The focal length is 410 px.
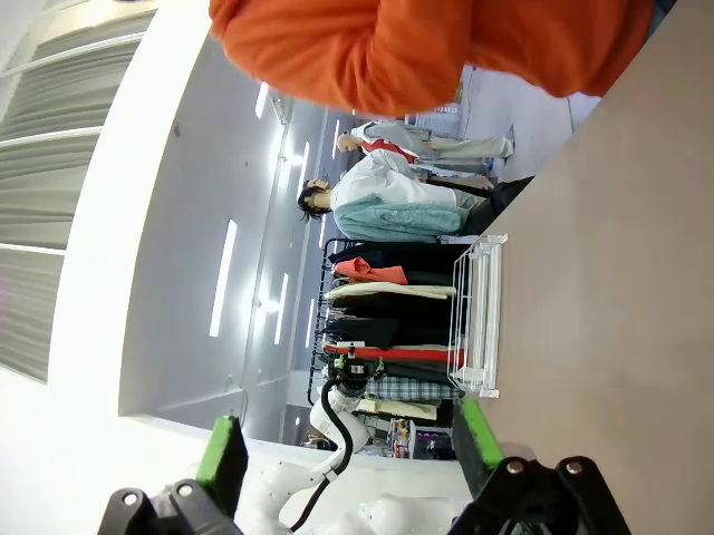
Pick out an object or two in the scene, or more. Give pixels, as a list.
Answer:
- dispenser [478, 318]

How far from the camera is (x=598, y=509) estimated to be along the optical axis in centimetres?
7.3

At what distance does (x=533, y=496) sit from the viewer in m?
0.09

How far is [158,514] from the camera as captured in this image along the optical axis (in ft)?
0.25

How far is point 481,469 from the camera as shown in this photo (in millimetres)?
106

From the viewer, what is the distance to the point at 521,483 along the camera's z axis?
9.0 centimetres

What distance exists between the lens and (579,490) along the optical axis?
81 mm
